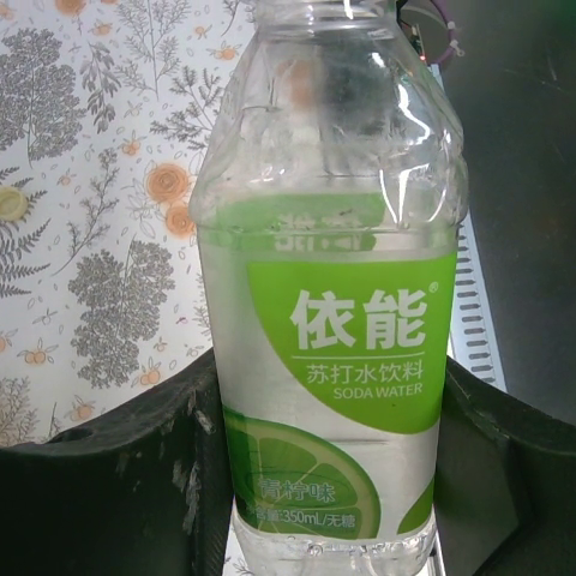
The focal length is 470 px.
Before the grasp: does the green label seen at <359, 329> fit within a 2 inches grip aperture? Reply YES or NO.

YES

